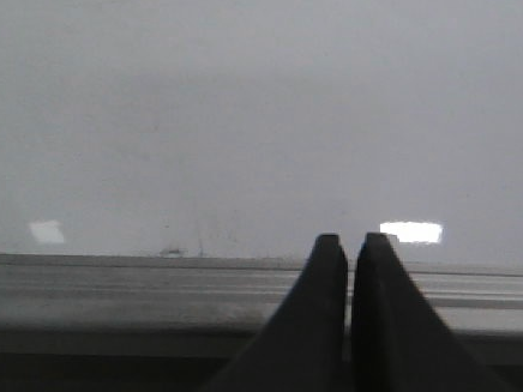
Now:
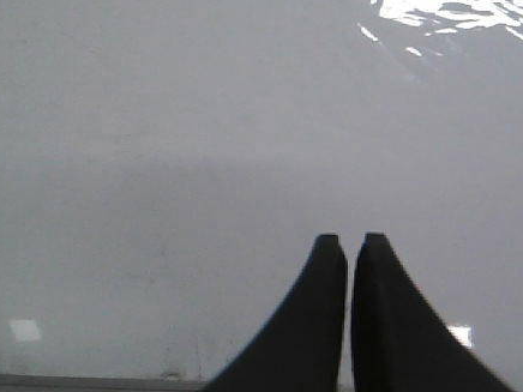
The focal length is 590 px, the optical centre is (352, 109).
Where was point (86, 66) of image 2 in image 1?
out of view
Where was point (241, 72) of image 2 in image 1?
out of view
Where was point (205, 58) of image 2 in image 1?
out of view
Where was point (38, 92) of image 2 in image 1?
out of view
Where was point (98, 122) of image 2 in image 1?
out of view
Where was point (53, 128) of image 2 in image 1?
out of view
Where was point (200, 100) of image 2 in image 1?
out of view
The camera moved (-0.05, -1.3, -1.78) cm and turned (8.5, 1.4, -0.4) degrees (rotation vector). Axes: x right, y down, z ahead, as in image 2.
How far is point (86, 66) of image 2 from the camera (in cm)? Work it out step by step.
Match in image 1: out of view, so can't triangulate
Estimated depth ≈ 19.0 cm
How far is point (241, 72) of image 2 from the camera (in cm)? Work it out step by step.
Match in image 1: out of view, so can't triangulate
Estimated depth ≈ 19.2 cm
